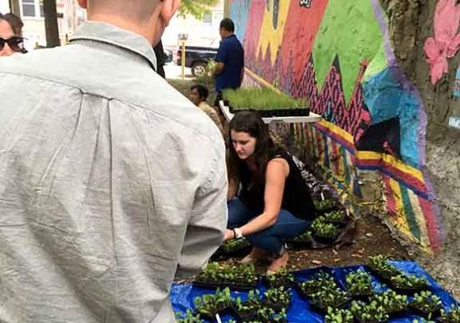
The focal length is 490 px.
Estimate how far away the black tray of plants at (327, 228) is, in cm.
396.5
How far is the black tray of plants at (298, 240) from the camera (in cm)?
390.8
